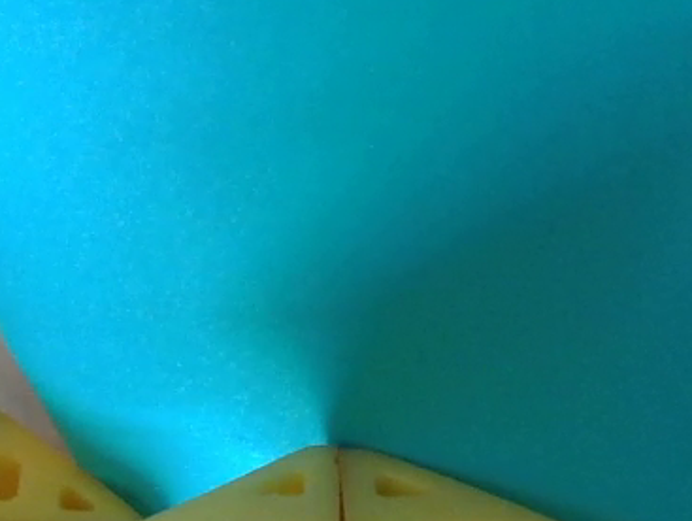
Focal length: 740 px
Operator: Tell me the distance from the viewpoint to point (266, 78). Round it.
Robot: 0.07 meters
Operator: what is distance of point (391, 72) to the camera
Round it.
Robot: 0.07 meters
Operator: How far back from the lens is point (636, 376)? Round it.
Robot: 0.07 meters
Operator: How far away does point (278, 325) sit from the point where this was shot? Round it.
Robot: 0.09 meters
